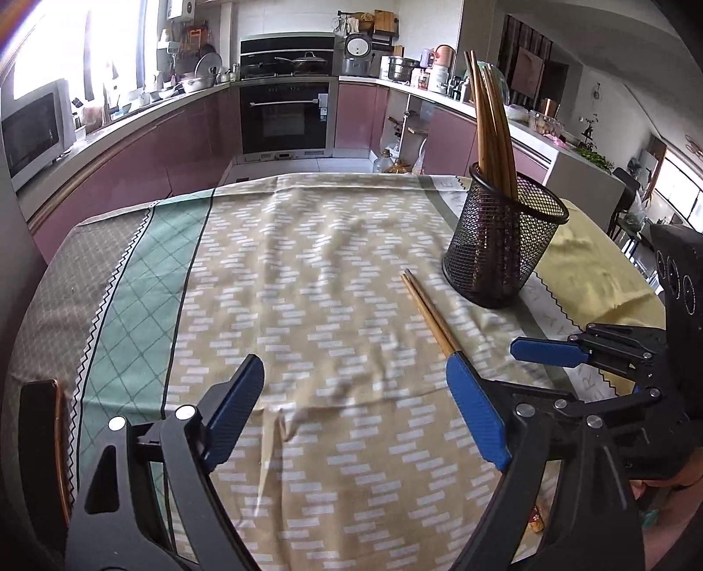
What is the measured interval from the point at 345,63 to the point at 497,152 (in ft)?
8.205

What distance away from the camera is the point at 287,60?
1693 millimetres

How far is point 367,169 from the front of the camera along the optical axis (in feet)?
7.203

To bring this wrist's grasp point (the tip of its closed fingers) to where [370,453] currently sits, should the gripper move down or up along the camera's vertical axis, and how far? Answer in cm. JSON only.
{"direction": "down", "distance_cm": 5.8}

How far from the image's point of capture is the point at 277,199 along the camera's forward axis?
288 millimetres

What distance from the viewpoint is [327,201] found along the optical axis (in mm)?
299

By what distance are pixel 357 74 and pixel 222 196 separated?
239.9 centimetres

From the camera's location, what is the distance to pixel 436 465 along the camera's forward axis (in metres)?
0.122

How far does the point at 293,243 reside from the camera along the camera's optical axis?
245mm

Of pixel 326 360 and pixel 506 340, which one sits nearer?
pixel 326 360

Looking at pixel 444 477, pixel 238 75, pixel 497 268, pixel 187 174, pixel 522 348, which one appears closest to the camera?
pixel 444 477

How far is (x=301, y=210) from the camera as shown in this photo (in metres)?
0.280

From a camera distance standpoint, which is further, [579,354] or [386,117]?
[386,117]

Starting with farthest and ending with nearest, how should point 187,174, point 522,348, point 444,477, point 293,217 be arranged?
point 187,174
point 293,217
point 522,348
point 444,477

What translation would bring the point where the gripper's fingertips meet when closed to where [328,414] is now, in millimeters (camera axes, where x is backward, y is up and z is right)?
(-10, -39, -14)

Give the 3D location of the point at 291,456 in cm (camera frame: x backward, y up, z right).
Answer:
(-12.0, -9.2, -3.3)

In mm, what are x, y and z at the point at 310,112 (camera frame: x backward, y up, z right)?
(-1963, 1467, -368)

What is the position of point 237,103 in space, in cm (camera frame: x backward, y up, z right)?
(-171.8, 148.9, -96.1)

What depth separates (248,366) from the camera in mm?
100

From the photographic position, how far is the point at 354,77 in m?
1.792

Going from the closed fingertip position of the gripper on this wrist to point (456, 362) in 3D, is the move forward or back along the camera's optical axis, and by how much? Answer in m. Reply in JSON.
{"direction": "back", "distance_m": 0.026}

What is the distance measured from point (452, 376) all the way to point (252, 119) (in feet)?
8.041

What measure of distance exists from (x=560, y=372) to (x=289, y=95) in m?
2.428

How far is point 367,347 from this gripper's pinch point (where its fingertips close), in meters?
0.047

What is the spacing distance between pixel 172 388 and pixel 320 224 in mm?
202

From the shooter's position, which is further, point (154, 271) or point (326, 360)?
point (154, 271)

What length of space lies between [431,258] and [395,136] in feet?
6.180
